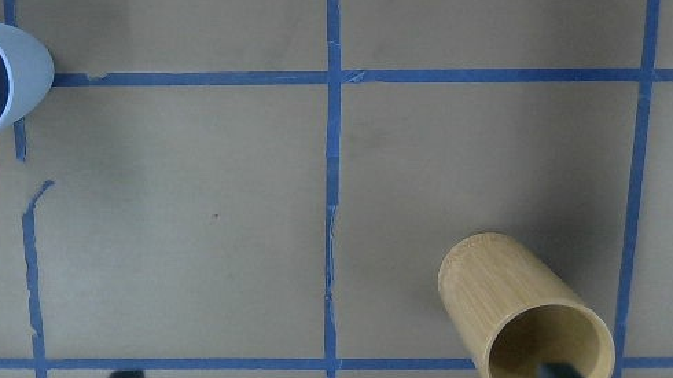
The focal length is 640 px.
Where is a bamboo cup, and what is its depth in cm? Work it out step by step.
Position in the image: (504, 309)
Opposite edges: (468, 348), (574, 294)
Apparent size = √((574 − 468)² + (348 − 294)²) = 119 px
True size ≈ 7.7 cm
Depth = focal length × true size / apparent size = 640 × 7.7 / 119 = 41.4 cm
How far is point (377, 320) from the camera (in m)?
0.528
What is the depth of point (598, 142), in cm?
49.5
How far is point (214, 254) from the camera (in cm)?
51.9
